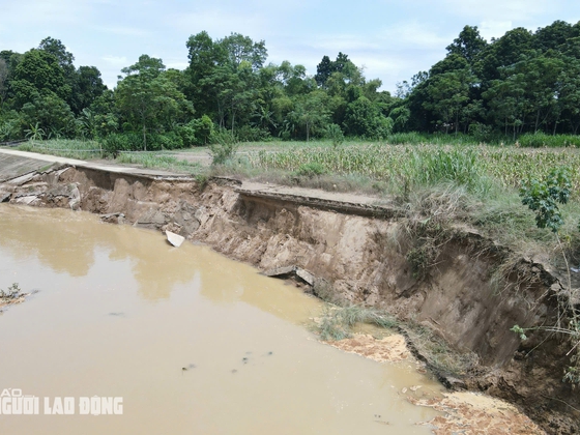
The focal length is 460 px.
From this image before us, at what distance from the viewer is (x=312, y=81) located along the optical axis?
4519cm

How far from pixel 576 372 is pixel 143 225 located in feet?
36.6

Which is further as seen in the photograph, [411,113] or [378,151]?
[411,113]

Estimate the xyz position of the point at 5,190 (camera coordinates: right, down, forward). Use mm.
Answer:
(-10367, -1003, 16793)

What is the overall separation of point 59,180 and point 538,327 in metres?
16.6

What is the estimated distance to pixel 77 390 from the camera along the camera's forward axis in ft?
16.0

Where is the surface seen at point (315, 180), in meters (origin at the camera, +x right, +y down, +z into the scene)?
(0.58, -0.84, 10.35)

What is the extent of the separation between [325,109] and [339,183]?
27.8 meters

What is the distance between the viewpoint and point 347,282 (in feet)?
24.6

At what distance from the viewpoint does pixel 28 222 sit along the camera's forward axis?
44.4ft

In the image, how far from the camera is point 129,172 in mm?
14740

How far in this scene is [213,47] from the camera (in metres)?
33.0

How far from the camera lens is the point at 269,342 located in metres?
6.04

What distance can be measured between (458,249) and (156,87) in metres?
18.8

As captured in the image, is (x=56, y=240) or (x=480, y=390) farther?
(x=56, y=240)

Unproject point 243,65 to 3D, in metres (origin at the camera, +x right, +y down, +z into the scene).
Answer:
(-3.60, -11.88, 35.75)

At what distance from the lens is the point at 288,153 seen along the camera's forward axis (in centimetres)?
1494

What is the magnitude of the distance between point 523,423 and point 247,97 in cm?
2984

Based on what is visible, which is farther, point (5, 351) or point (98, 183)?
point (98, 183)

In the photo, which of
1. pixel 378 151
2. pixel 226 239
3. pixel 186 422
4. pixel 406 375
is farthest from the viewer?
pixel 378 151

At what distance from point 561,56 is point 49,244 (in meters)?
26.7

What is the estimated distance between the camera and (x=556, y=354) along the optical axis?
13.8 feet

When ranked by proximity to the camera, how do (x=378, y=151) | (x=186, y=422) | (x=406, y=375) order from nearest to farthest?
1. (x=186, y=422)
2. (x=406, y=375)
3. (x=378, y=151)
